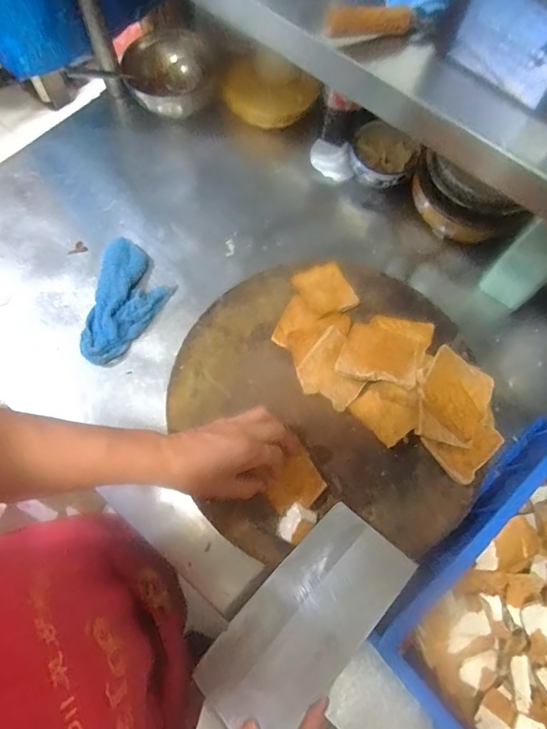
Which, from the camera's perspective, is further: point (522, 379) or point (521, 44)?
point (522, 379)

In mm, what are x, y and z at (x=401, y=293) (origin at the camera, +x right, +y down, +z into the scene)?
(181, -100, 616)

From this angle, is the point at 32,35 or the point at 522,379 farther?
the point at 522,379

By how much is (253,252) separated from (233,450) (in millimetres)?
389

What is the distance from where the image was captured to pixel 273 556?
0.499 metres

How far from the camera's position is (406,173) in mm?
738

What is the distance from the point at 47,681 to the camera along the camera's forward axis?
27.3 centimetres

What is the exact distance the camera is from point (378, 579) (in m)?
0.455

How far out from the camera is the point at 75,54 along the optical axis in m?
0.725

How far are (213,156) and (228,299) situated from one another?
0.343 meters

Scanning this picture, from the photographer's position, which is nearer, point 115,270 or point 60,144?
point 115,270

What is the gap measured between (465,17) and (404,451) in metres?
0.464

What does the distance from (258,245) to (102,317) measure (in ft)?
0.913

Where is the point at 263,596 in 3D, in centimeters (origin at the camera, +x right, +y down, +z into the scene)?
(-1.1, 25.2, 47.2)

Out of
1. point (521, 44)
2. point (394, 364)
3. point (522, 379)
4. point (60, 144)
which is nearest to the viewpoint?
point (521, 44)

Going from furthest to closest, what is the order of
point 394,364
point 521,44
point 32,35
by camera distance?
point 32,35
point 394,364
point 521,44

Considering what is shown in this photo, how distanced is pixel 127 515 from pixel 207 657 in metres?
0.201

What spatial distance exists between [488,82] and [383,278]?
0.257m

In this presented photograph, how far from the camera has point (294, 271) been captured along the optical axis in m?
0.622

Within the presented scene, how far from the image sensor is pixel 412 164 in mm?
735

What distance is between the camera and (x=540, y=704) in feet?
1.370

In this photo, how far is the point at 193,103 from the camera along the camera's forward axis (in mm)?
789

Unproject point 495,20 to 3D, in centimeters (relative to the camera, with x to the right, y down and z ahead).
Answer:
(20.4, -31.7, 40.1)
